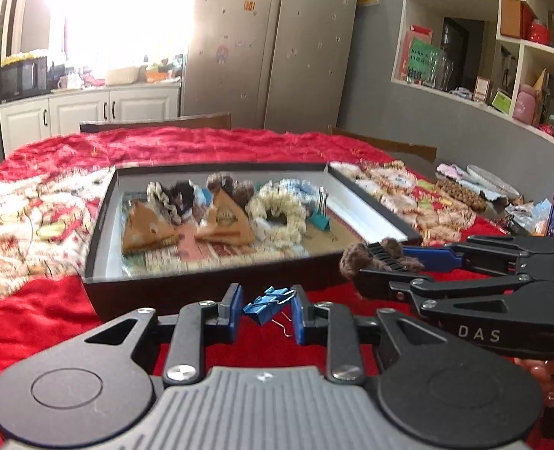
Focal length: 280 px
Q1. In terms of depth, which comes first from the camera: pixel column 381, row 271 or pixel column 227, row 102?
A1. pixel column 381, row 271

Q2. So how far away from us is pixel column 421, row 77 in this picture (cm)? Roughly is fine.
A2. 110 cm

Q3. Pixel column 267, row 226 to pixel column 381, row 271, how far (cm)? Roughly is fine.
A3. 14 cm

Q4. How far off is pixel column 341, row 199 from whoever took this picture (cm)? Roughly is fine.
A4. 40 cm

